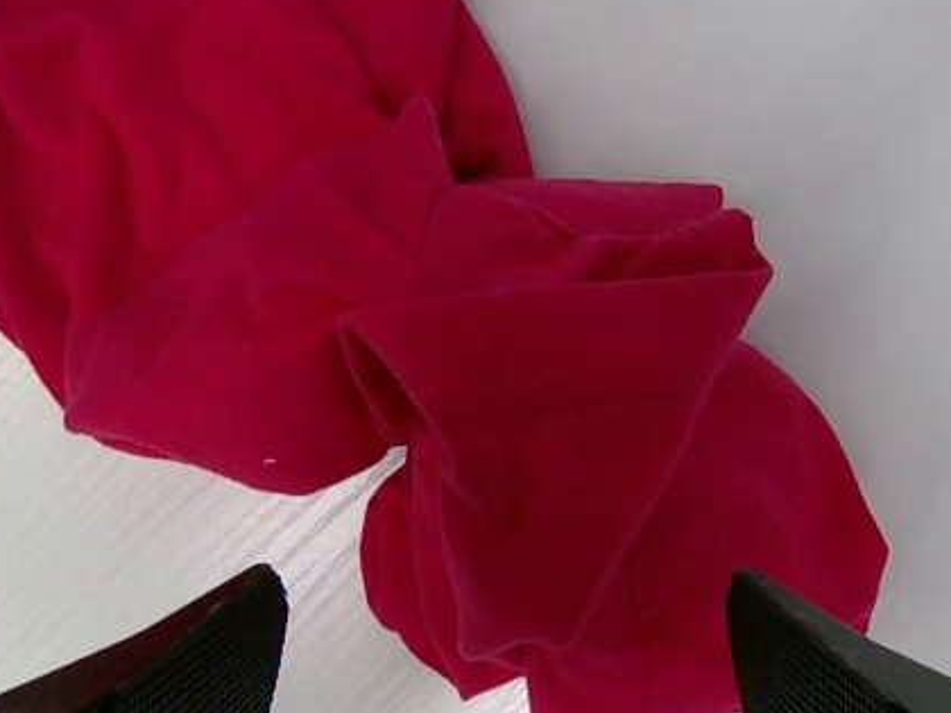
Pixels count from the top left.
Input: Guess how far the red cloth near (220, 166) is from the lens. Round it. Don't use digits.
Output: twenty-five centimetres
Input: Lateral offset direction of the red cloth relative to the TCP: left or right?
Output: left
